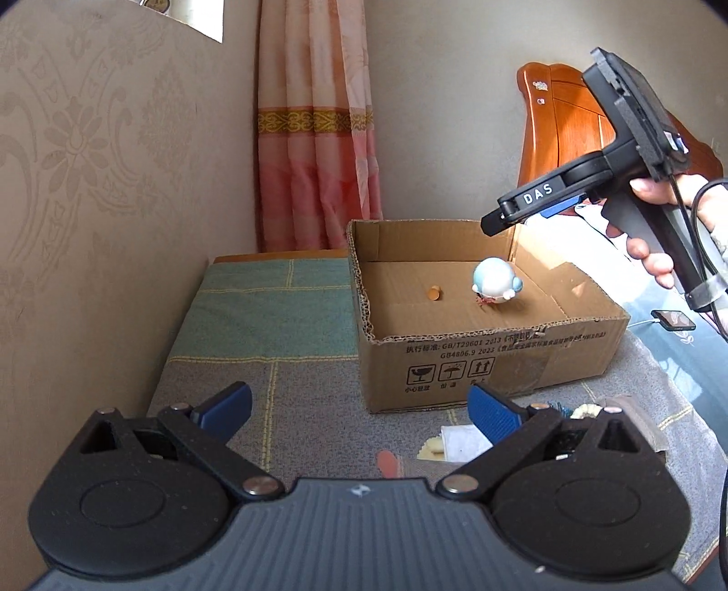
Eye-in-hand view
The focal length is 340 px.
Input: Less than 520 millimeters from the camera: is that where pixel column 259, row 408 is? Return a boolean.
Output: true
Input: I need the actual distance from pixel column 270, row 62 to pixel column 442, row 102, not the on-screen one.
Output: approximately 683 millimeters
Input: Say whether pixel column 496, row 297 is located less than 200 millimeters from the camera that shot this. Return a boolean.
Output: false
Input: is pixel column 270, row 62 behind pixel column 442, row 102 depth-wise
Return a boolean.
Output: false
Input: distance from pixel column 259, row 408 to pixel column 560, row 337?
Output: approximately 249 millimeters
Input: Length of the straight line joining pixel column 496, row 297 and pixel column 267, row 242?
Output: approximately 649 millimeters
